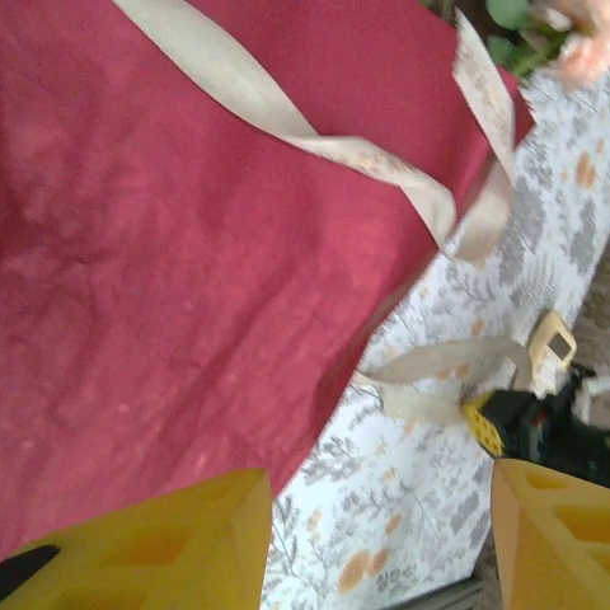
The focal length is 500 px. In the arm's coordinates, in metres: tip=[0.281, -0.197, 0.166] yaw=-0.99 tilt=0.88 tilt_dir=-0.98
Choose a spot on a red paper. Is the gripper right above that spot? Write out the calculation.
Red paper: at (169, 272)
Spot straight below the gripper: (73, 300)
Error right in the image ≈ 0.035 m
Error up in the image ≈ 0.000 m
Image right, in the arm's axes = (cos(yaw), sin(yaw)) = (cos(-0.99), sin(-0.99)) = (0.549, -0.836)
Image up, in the arm's axes = (-sin(yaw), cos(yaw)) = (0.836, 0.549)
Move = error right × image right + error up × image up = 0.035 × (0.549, -0.836) + 0.000 × (0.836, 0.549) = (0.019, -0.029) m
Target = tip + move = (0.281, -0.197) + (0.019, -0.029) = (0.300, -0.226) m
Distance to move = √(0.019² + (-0.029)²) = 0.035 m
Lined up (within 0.02 m)? 0.035 ≥ 0.02, so no
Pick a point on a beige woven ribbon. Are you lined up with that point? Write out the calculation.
Beige woven ribbon: at (209, 56)
Spot straight below the gripper: (73, 300)
Error right in the image ≈ 0.061 m
Error up in the image ≈ 0.077 m
Image right, in the arm's axes = (cos(yaw), sin(yaw)) = (cos(-0.99), sin(-0.99)) = (0.549, -0.836)
Image up, in the arm's axes = (-sin(yaw), cos(yaw)) = (0.836, 0.549)
Move = error right × image right + error up × image up = 0.061 × (0.549, -0.836) + 0.077 × (0.836, 0.549) = (0.098, -0.009) m
Target = tip + move = (0.281, -0.197) + (0.098, -0.009) = (0.379, -0.206) m
Distance to move = √(0.098² + (-0.009)²) = 0.098 m
Lined up (within 0.02 m)? 0.098 ≥ 0.02, so no
